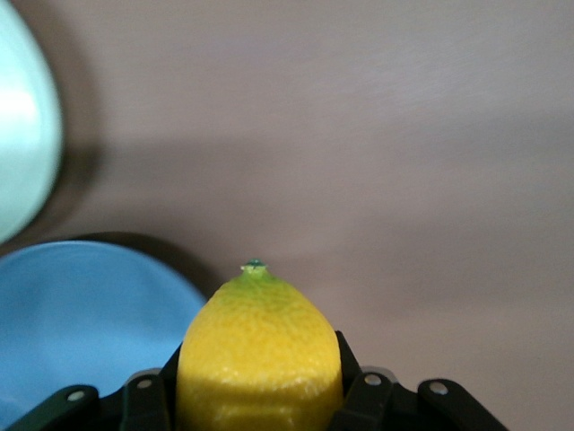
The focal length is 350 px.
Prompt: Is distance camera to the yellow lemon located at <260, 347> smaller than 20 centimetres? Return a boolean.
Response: true

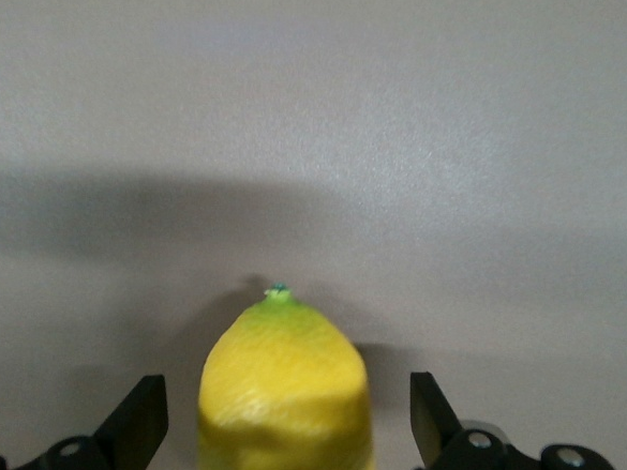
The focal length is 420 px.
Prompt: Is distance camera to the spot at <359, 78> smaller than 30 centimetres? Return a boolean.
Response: true

